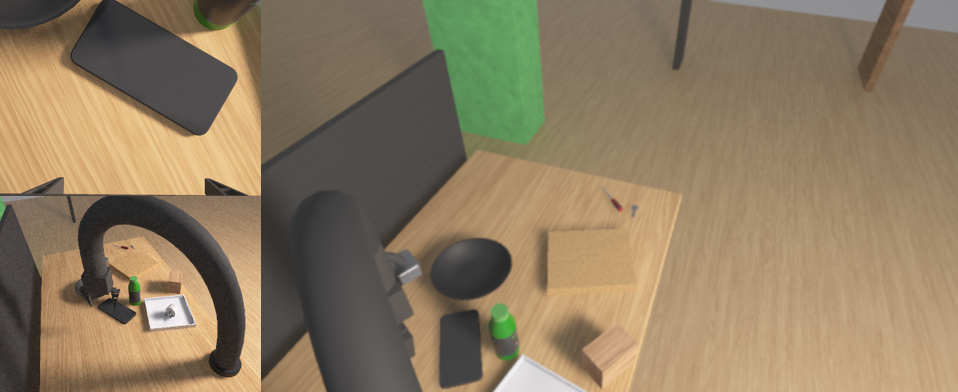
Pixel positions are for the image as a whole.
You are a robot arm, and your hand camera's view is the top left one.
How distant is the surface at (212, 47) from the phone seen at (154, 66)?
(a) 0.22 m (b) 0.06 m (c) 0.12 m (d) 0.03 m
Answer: (b)
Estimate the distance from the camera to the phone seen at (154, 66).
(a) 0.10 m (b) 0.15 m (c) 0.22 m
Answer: (c)
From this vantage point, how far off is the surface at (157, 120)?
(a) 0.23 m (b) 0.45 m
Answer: (a)
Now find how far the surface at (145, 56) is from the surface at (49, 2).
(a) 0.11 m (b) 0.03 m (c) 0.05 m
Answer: (a)
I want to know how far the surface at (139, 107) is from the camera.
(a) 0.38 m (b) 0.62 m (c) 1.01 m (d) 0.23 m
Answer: (d)
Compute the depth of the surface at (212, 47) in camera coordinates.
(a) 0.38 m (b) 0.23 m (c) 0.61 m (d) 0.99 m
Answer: (b)
